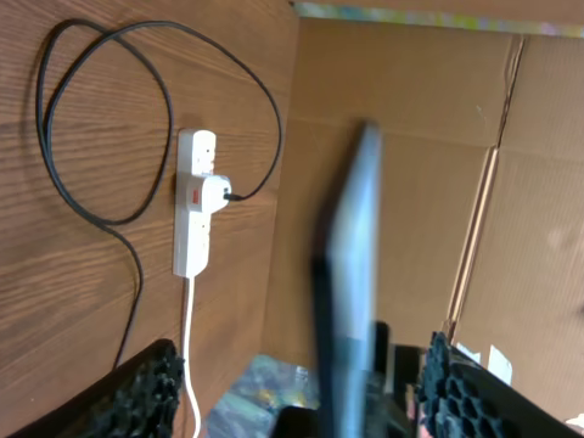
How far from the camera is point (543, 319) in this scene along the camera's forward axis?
2.609 feet

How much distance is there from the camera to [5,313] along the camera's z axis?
341 millimetres

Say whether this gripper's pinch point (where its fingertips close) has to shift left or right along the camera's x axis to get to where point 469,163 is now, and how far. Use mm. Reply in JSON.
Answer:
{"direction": "right", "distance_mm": 360}

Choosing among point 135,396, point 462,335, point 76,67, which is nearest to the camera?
point 135,396

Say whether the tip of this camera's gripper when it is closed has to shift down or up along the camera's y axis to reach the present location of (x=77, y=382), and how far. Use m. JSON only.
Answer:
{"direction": "down", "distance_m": 0.143}

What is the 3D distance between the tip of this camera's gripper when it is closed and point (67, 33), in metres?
0.374

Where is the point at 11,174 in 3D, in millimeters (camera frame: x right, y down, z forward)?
(-225, -36, 324)

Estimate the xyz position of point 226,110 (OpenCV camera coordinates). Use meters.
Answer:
(-0.102, -0.171, 0.627)

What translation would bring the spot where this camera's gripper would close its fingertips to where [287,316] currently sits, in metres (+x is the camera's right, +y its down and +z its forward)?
(-0.013, 0.209, 0.888)

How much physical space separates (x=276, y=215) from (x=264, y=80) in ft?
1.063

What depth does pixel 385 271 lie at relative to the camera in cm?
88.3

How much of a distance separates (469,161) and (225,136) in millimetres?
493

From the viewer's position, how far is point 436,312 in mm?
862

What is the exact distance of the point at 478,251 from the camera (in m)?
0.813

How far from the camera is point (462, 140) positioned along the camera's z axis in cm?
79.1

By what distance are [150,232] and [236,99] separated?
0.272 meters

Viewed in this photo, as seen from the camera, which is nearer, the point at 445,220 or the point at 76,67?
the point at 76,67

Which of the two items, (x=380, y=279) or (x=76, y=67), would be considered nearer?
(x=76, y=67)

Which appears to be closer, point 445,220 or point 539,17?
point 539,17

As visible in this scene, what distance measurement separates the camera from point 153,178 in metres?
0.491

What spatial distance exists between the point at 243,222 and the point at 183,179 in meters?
0.258

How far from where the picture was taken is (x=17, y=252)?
0.341m

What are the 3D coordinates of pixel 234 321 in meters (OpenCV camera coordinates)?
(-0.118, 0.212, 0.823)

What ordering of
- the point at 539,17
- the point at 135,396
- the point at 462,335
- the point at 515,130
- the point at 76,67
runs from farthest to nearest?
the point at 462,335 → the point at 515,130 → the point at 539,17 → the point at 76,67 → the point at 135,396

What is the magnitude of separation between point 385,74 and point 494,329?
59.1 cm

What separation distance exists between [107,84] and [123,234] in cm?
16.4

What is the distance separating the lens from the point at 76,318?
0.416 m
